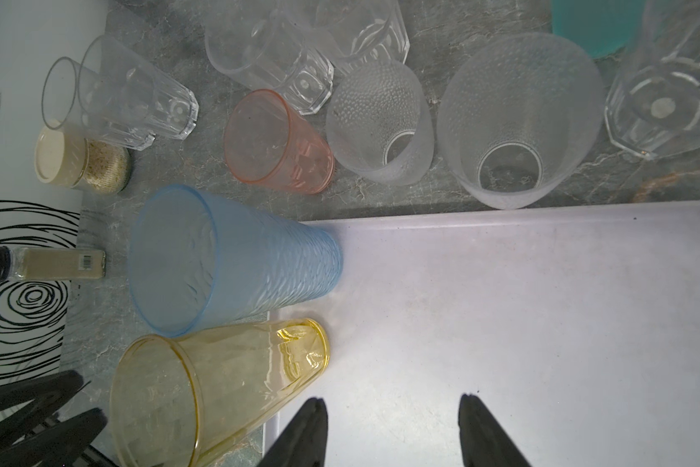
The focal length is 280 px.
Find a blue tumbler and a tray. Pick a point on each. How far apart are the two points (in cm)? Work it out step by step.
Blue tumbler: at (225, 262), depth ~ 15.1 cm
Tray: at (602, 318), depth ~ 20.0 cm
Offset in the image plane ~ 24.2 cm
Depth offset = 20.0 - 15.1 = 4.9 cm
Total distance = sqrt(offset in the image plane**2 + depth offset**2) = sqrt(24.2**2 + 4.9**2) = 24.7 cm
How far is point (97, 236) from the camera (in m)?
0.461
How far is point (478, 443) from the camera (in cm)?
7.4
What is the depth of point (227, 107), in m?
0.363
